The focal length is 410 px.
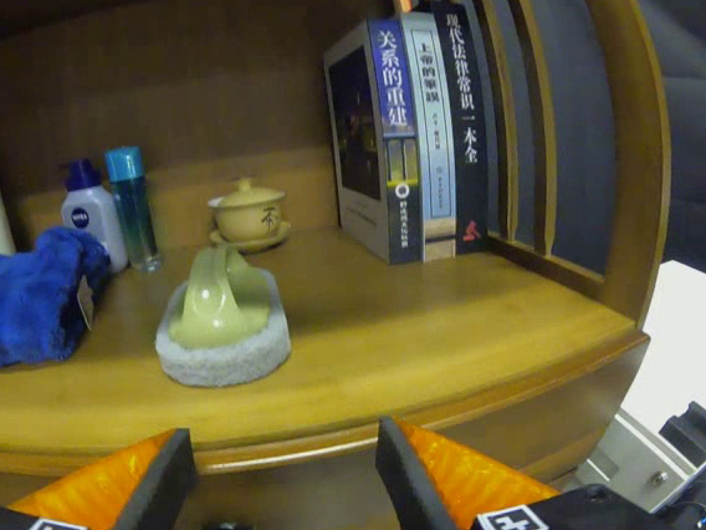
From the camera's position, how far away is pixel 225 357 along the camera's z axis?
189 millimetres

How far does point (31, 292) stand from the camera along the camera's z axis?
0.198m

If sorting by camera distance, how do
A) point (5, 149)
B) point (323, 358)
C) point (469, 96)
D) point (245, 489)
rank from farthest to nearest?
point (5, 149), point (469, 96), point (323, 358), point (245, 489)

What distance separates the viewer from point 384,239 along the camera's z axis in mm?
367

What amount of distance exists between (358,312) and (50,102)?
462 millimetres

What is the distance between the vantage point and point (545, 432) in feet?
0.685

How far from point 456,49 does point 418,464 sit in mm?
356

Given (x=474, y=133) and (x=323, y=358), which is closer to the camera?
(x=323, y=358)

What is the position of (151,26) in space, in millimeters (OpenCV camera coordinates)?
(-228, -340, 370)

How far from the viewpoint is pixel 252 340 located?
0.656ft

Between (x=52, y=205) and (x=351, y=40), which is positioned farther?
(x=52, y=205)

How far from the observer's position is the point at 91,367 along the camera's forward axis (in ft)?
0.677

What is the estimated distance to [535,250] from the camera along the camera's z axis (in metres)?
0.327

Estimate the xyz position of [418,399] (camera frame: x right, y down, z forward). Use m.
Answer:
(0.033, 0.073, 0.183)

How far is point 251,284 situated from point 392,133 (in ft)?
0.610

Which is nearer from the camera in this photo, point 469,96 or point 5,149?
point 469,96

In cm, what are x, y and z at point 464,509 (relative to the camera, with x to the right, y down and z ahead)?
(3.2, 7.0, 8.3)

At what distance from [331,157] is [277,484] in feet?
1.431

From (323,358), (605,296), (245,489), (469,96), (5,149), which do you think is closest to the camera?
(245,489)

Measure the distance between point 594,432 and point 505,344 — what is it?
124 millimetres

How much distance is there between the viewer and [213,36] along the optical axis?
40.1 cm

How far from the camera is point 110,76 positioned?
37.6 cm

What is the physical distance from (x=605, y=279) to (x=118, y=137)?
518 mm
